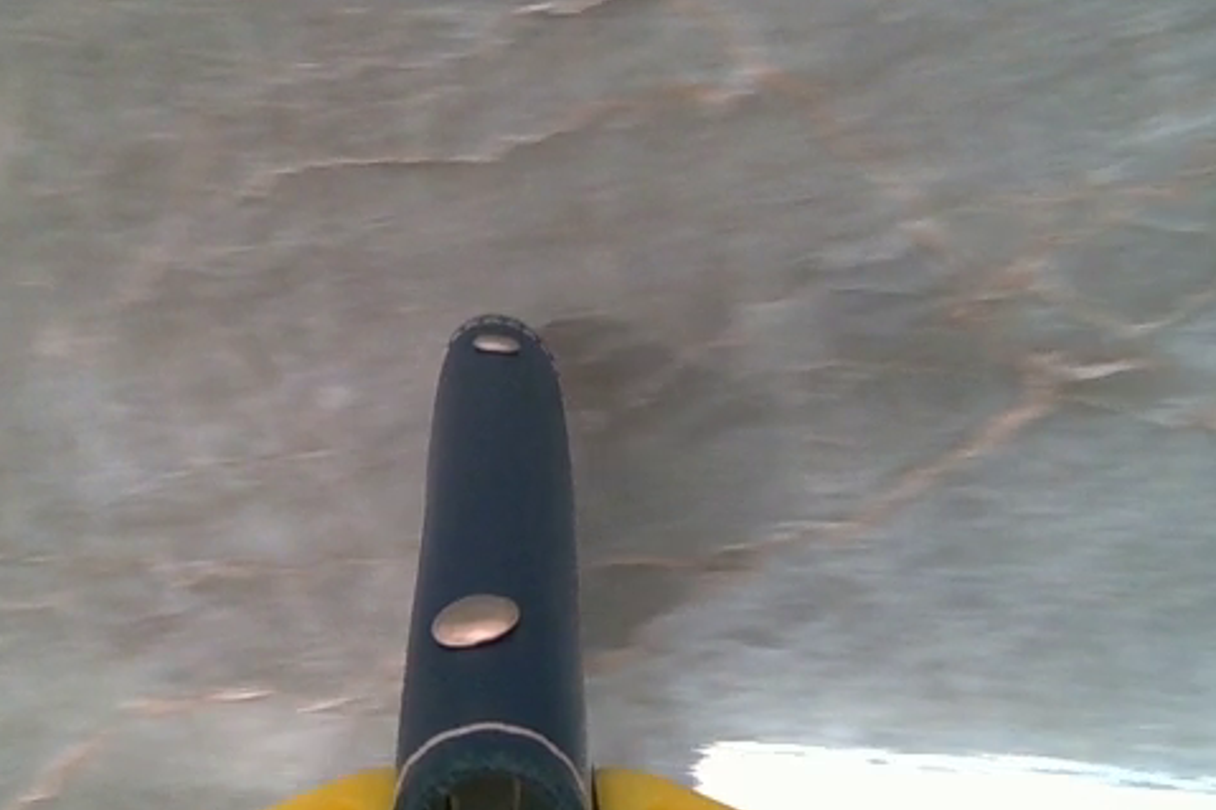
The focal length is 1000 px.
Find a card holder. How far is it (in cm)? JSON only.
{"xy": [501, 524], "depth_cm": 9.3}
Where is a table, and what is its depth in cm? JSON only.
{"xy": [69, 222], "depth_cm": 21.2}
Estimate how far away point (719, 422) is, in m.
0.171
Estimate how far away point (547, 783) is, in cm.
6.9
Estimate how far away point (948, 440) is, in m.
0.159
